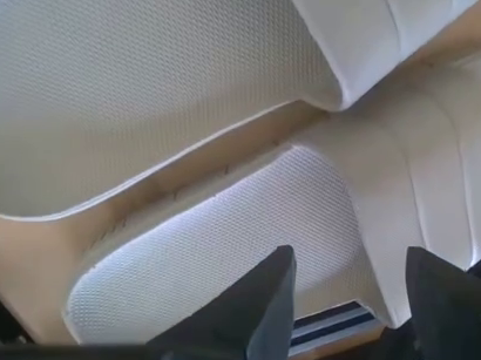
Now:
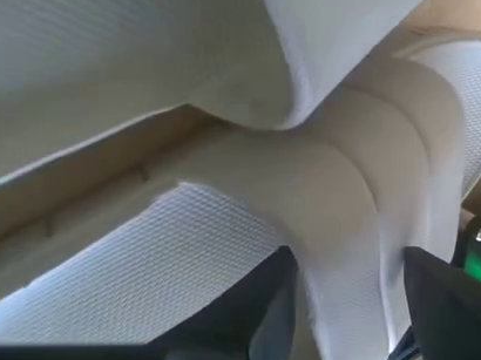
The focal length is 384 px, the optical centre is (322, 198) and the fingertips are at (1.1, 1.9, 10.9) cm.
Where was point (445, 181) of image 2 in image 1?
[480, 162]
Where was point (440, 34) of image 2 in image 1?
out of view
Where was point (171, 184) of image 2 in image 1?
[289, 147]
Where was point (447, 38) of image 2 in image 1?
out of view
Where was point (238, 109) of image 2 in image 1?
[323, 100]
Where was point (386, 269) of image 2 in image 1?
[425, 220]
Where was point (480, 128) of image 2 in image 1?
out of view
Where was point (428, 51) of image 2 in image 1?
out of view
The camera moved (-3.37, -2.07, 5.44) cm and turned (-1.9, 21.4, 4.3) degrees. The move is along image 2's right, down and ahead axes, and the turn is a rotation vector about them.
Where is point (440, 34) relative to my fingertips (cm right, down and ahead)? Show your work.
In image 1: out of view, so can't triangulate
Estimated depth ≈ 13.9 cm
Right of the camera = (x − centre x) × depth ÷ focal length = (440 − 322) × 13.9 ÷ 384 = 4.3 cm
Down from the camera = (y − centre y) × depth ÷ focal length = (34 − 198) × 13.9 ÷ 384 = -5.9 cm
Offset = (right, down, depth) − fingertips = (4.3, -5.9, 13.9) − (1.1, 1.9, 10.9) = (3.2, -7.8, 3.0) cm
Would closing now pinch that exact spot? no
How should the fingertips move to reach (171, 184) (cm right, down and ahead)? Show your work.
In image 1: (289, 147)
Lens distortion: small
With the camera's turn undone = (289, 147) rotated by (1.9, -21.4, -4.3) degrees = (127, 136)
Parallax in y = 136 − 184 = -48 px
Pixels from centre = 136 − 198 = -62 px
Depth = (focal length × move down − pixels from centre × move ahead) ÷ parallax = (384 × (-2.07) − (-62) × 5.44) ÷ (-48) = (-794.88 − (-337.28)) ÷ (-48) = -457.6 ÷ (-48) = 9.5 cm
Right of the camera = (x − centre x) × depth ÷ focal length = (171 − 322) × 9.5 ÷ 384 = -3.7 cm
Down from the camera = (y − centre y) × depth ÷ focal length = (184 − 198) × 9.5 ÷ 384 = -0.3 cm
Offset = (right, down, depth) − fingertips = (-3.7, -0.3, 9.5) − (1.1, 1.9, 10.9) = (-4.8, -2.2, -1.4) cm
Would closing now pinch that exact spot? no
